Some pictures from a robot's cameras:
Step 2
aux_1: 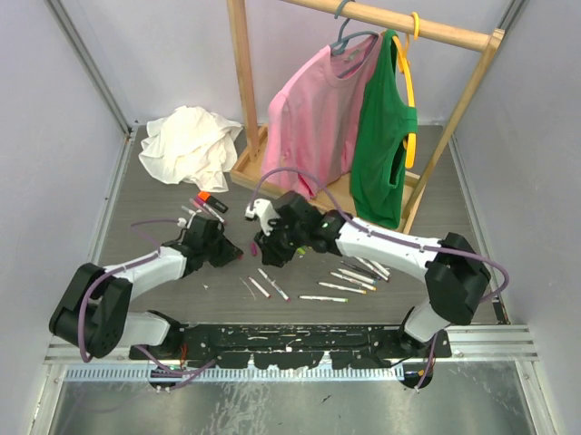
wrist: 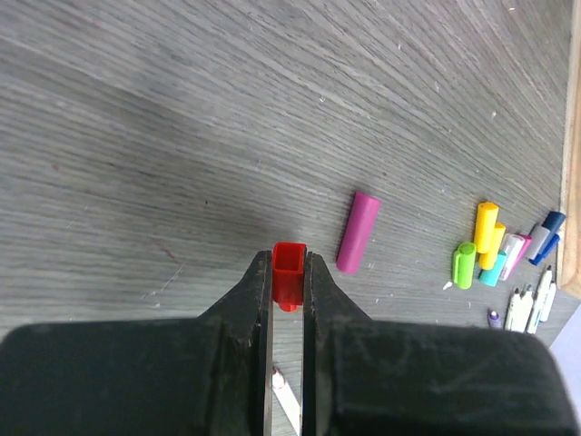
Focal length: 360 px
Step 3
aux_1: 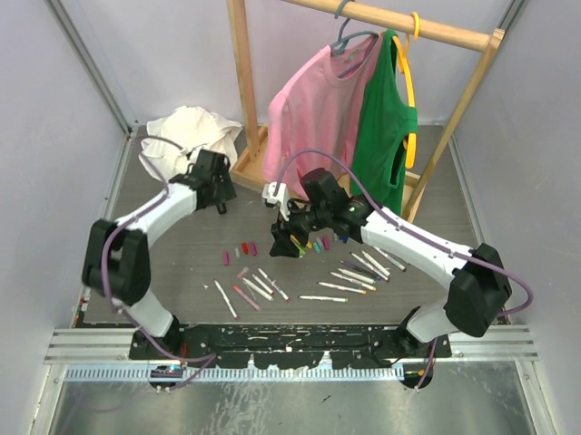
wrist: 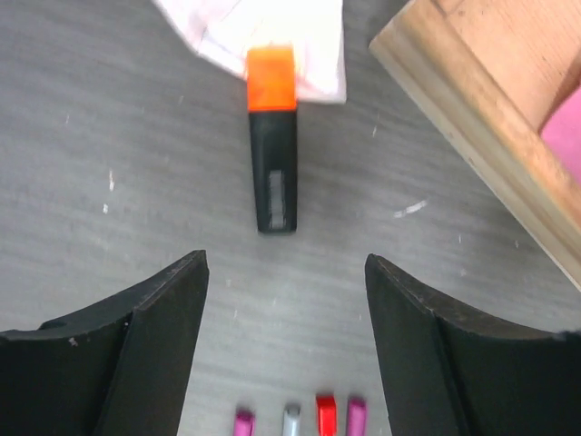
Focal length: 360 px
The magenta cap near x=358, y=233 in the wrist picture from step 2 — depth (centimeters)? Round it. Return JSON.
{"value_cm": 17}
